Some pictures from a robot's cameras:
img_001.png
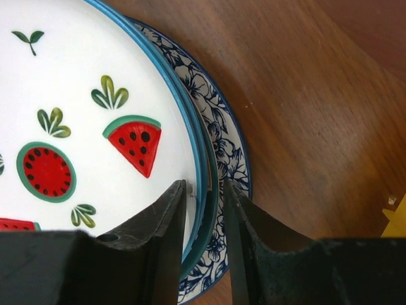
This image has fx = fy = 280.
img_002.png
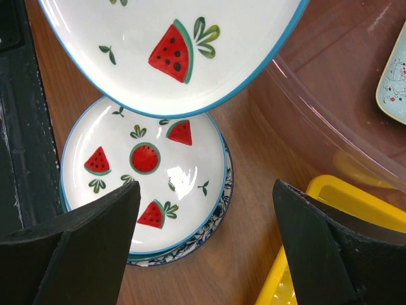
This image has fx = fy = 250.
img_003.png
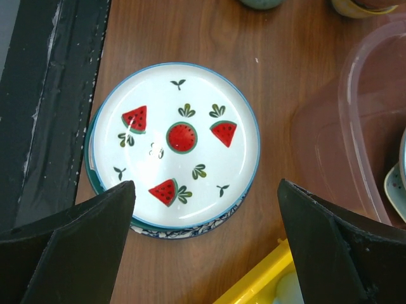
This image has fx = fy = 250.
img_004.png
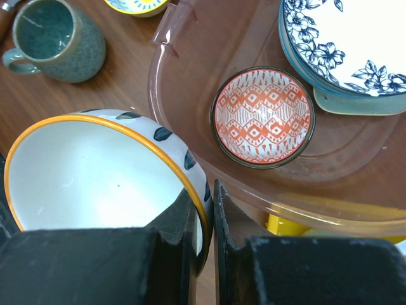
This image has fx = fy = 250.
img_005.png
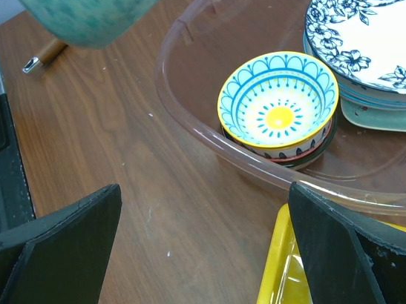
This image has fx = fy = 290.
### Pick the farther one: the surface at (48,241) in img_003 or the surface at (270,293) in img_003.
the surface at (270,293) in img_003

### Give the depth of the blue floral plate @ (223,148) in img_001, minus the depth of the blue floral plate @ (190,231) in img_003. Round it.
-0.15 m

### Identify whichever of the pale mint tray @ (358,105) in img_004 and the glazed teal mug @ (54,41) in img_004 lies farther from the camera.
the glazed teal mug

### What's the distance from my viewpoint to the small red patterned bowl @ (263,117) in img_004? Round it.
0.35 m

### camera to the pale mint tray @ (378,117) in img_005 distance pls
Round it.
0.34 m

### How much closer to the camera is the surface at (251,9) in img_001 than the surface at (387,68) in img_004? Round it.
0.13 m

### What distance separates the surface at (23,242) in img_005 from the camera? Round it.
0.08 m

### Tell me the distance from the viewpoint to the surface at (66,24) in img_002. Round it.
0.18 m

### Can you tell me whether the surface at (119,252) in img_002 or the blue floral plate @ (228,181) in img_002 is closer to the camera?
the surface at (119,252) in img_002

